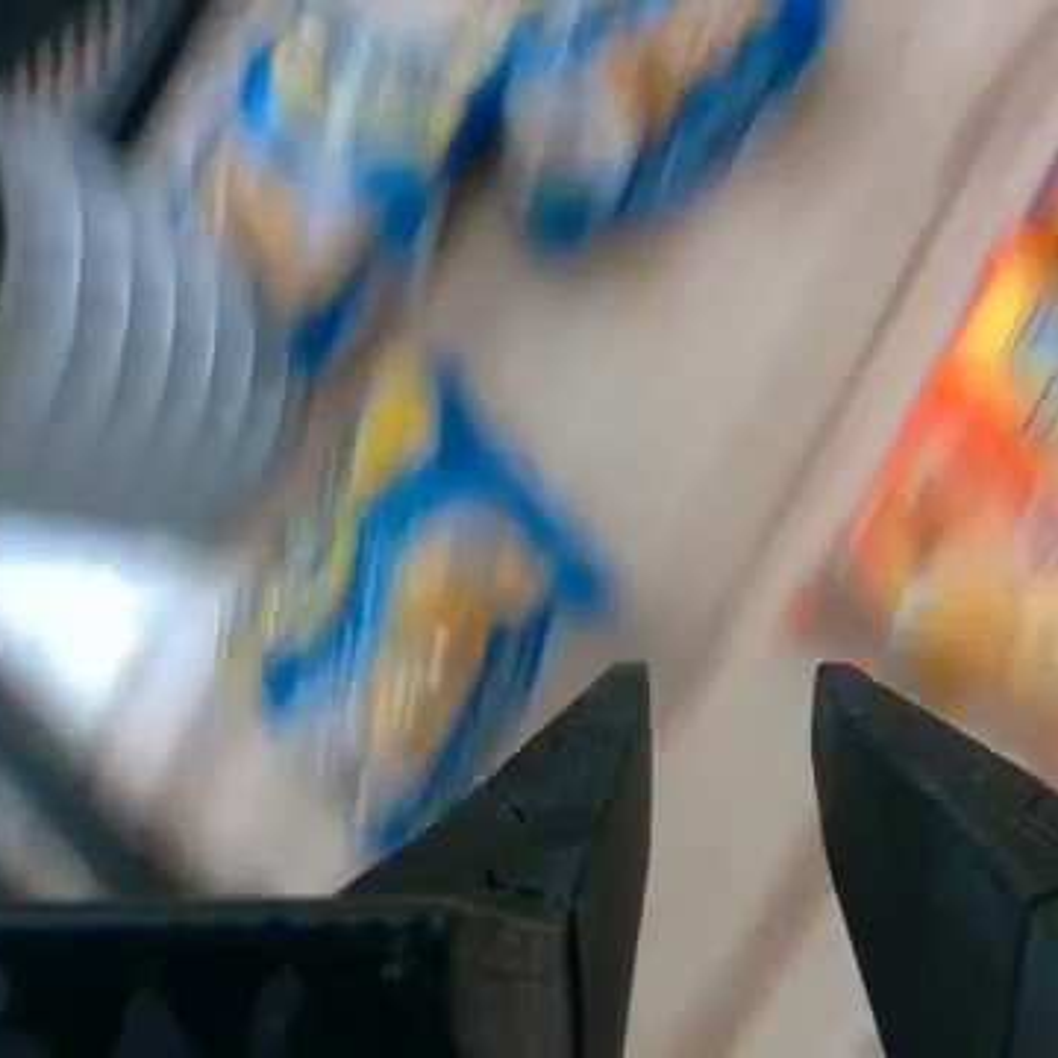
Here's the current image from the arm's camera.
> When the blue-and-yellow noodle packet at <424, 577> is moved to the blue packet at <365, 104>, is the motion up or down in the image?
up
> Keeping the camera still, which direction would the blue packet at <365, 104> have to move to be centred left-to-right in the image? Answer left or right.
right
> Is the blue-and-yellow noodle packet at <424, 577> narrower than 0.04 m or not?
no
